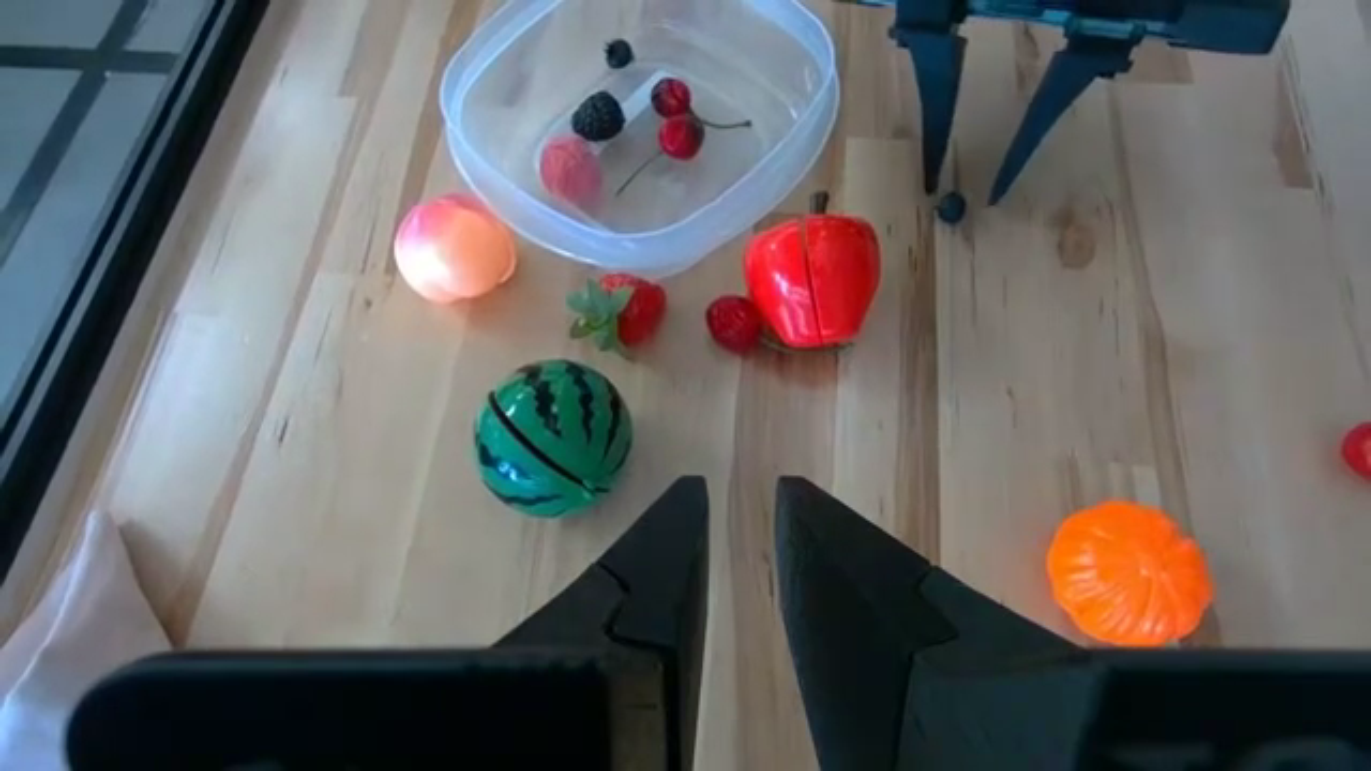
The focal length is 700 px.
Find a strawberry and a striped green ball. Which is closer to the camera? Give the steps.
Strawberry: pixel (622, 300), depth ≈ 30.4 cm
Striped green ball: pixel (553, 425), depth ≈ 25.1 cm
Depths: 25.1 < 30.4
Answer: striped green ball
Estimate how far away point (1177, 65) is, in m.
0.360
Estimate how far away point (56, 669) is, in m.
0.242
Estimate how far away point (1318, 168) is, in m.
0.330
